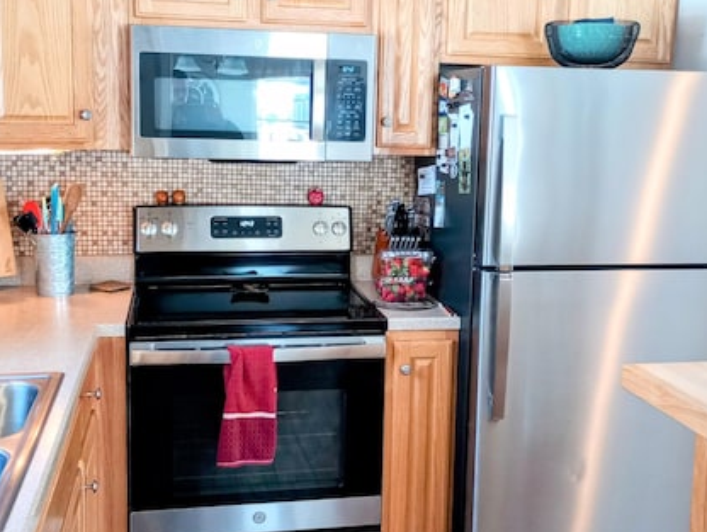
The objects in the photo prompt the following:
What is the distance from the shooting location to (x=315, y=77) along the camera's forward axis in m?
2.48

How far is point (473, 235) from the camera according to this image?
238 cm

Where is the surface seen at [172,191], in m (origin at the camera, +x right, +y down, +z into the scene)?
(-0.61, -0.25, 2.83)

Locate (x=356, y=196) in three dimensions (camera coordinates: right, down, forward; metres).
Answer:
(0.01, -0.25, 2.95)

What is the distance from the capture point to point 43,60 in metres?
2.33

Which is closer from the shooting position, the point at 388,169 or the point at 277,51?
the point at 277,51

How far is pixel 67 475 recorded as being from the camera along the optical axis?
65.1 inches

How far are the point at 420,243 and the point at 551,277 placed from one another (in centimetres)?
53

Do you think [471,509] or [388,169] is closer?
[471,509]

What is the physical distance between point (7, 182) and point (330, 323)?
1.18 m

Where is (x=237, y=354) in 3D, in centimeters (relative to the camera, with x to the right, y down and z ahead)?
(-32, 24, 231)

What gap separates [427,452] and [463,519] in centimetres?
22

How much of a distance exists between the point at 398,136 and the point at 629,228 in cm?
76

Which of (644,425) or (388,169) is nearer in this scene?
(644,425)

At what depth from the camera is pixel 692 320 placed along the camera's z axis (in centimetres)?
248

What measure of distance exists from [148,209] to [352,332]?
0.85 meters

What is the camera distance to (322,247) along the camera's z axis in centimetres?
289

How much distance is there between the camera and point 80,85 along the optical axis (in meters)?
2.42

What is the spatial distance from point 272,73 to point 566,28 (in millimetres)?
881

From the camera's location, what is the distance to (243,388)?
2302 mm

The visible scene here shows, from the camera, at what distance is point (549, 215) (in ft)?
7.69
